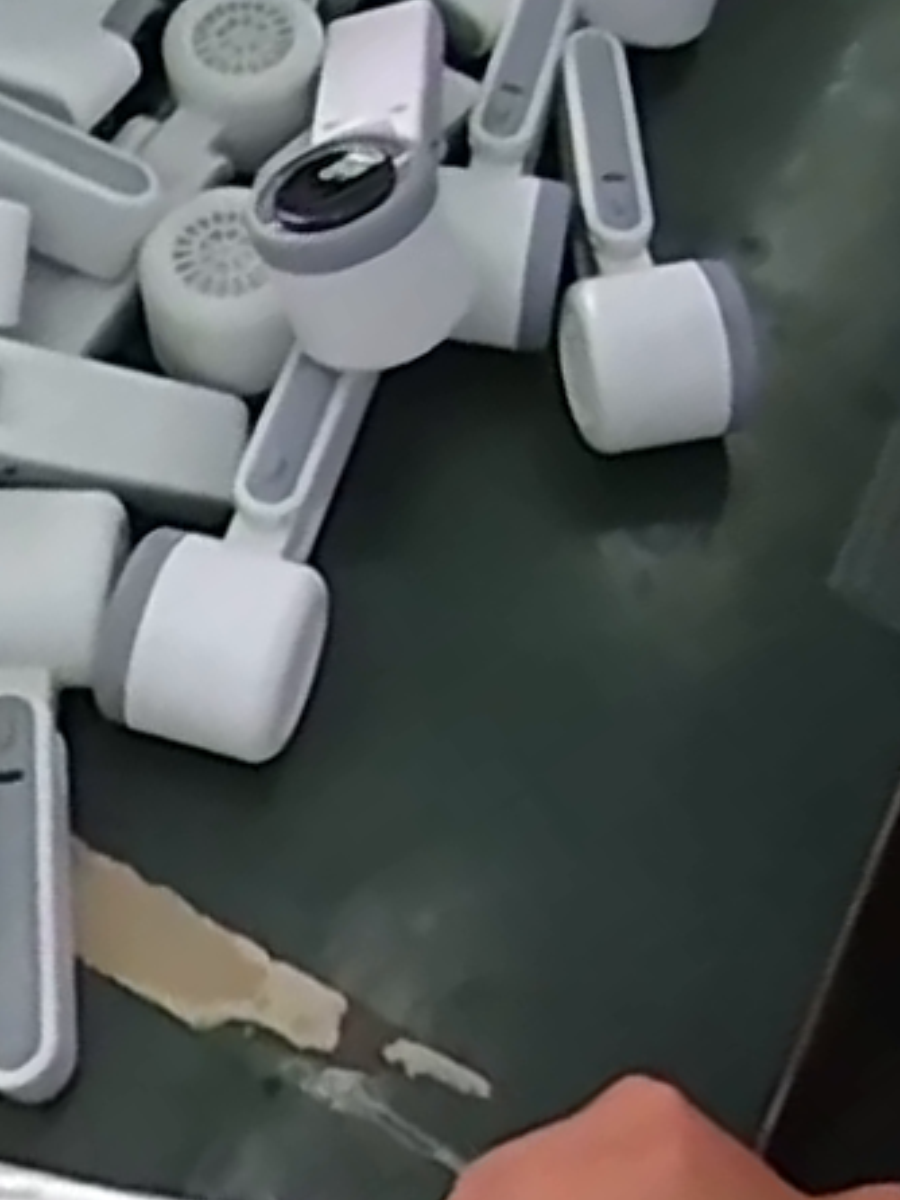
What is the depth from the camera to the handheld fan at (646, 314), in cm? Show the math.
Opposite edges: (614, 37), (612, 455)
True span across the line of sight ≈ 14.6 cm
Span in pixels = sqrt((614 - 612)^2 + (455 - 37)^2) = 418 px
Focal length ≈ 1650 px
Distance = focal length * true span / span in pixels = 1650 * 14.6 / 418 = 57.6 cm
